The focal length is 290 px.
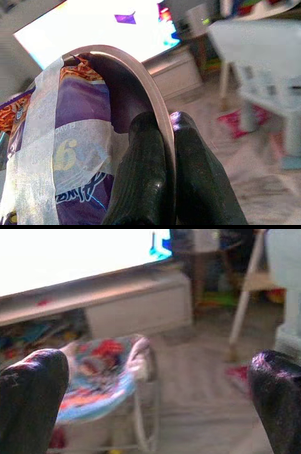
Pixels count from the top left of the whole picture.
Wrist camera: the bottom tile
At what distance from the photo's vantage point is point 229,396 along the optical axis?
1.15 meters

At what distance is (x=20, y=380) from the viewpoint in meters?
0.07

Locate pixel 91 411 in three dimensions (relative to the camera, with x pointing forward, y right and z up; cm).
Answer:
(77.1, -15.7, -18.9)

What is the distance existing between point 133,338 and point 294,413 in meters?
1.17

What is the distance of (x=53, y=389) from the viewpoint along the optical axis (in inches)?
3.46

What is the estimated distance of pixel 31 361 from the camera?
85mm

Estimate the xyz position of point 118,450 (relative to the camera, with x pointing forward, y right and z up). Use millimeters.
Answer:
(1021, -114, -388)

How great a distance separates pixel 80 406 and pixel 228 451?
515mm

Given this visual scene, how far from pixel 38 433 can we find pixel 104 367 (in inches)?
44.58

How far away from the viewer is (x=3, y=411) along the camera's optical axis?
6.3 centimetres

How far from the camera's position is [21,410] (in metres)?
0.07

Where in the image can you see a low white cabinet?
(132,309)

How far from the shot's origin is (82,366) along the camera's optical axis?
3.971ft

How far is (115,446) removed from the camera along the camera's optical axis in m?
1.03

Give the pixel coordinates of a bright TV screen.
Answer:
[46,235]
